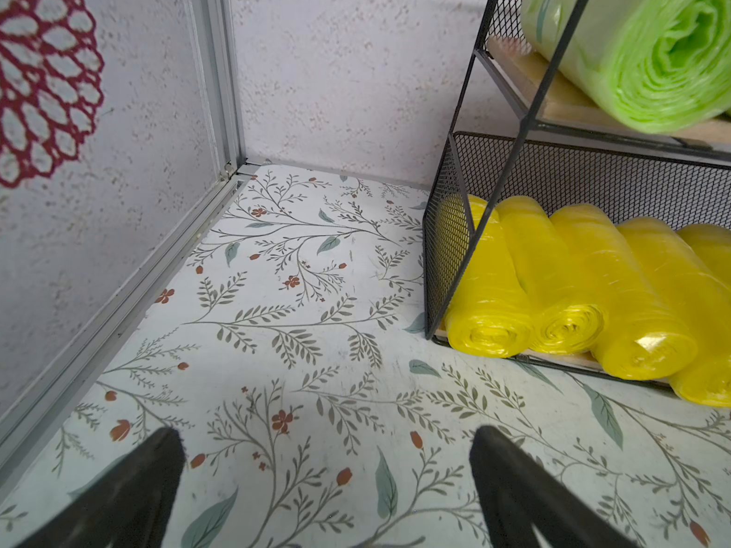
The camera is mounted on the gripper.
Prompt: Find the distance between the yellow rolls @ <635, 304> and the camera. No need to be exact.
Response: 20 centimeters

Prompt: distance gripper fingertips→the green roll @ <673, 52>? No need to be exact.
Response: 17 centimeters

Prompt: How much do the fingers need to go left or right to get in line with the yellow rolls @ <635, 304>? No need to be exact.
Response: 19 centimeters to the right

